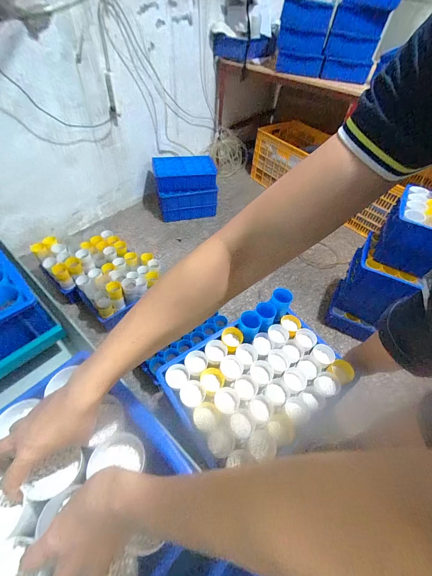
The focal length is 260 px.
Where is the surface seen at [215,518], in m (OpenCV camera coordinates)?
(0.000, 0.157, 0.173)

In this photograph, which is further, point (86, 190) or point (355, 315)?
point (86, 190)

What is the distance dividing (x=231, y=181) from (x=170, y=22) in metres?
1.055

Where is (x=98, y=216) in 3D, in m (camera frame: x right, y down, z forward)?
(-0.760, -0.458, 1.645)

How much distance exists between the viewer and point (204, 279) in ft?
0.850

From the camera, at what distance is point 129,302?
1190 millimetres

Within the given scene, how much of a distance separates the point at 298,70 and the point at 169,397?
1807 mm

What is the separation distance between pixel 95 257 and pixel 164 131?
0.985 meters

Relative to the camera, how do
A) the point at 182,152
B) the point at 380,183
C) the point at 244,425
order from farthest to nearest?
1. the point at 182,152
2. the point at 244,425
3. the point at 380,183

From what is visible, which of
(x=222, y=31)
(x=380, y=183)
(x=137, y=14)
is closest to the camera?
(x=380, y=183)

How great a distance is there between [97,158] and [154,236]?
0.529 metres

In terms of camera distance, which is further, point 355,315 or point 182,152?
point 182,152

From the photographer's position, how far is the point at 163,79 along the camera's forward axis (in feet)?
4.509

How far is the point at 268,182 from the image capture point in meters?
2.083

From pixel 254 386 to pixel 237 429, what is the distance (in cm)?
11.3

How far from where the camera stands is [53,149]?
1.262 metres

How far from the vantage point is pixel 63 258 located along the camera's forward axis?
46.74 inches

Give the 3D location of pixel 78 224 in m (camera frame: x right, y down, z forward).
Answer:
(-0.843, -0.391, 1.561)

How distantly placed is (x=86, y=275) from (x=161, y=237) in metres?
0.536

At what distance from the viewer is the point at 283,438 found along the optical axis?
2.019ft

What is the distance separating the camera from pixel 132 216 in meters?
1.676

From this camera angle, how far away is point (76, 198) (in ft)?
4.915

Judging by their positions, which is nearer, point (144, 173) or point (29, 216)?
point (29, 216)
